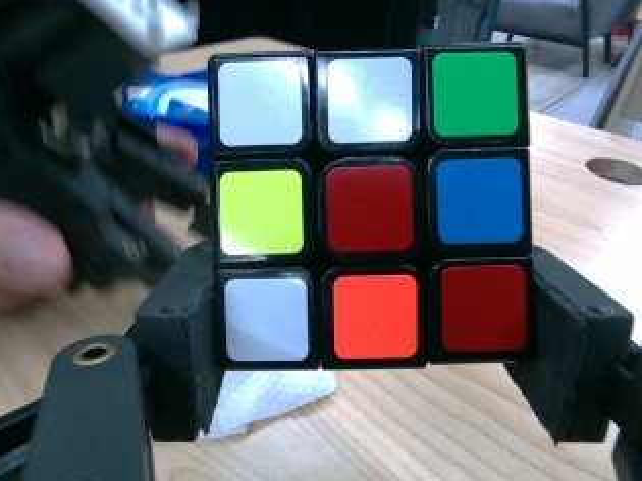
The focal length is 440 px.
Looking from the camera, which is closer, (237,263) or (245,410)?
(237,263)

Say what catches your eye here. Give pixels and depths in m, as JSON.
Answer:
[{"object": "cube", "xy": [367, 204], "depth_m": 0.080}]

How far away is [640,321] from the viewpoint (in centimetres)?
22.9

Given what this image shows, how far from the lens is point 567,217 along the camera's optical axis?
30.7 centimetres

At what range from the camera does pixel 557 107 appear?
2.334m

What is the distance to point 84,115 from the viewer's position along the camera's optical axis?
0.150 meters

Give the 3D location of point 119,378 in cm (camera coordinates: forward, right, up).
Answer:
(6.1, -2.8, -1.9)

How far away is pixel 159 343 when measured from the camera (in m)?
0.070

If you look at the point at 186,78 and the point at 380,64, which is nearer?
the point at 380,64

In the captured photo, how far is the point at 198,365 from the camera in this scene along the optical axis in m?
0.074

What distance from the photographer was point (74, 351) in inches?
2.60

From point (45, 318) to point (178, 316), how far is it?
0.191 m

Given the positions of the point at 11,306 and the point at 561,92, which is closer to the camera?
the point at 11,306

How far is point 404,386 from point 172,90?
0.313m

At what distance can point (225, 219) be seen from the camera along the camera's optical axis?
0.270 feet

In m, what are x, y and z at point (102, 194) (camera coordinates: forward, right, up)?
(0.158, -0.078, 0.016)

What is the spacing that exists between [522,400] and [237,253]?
6.40 inches

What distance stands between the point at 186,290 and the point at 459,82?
0.061 m
